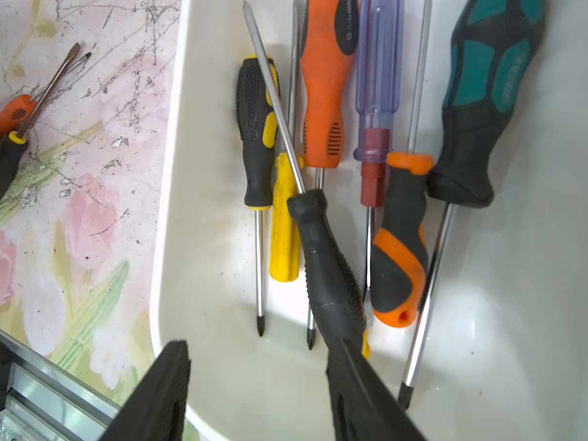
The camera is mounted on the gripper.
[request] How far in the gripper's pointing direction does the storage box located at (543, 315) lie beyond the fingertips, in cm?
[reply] 2.3
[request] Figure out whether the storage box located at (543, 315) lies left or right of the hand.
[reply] right
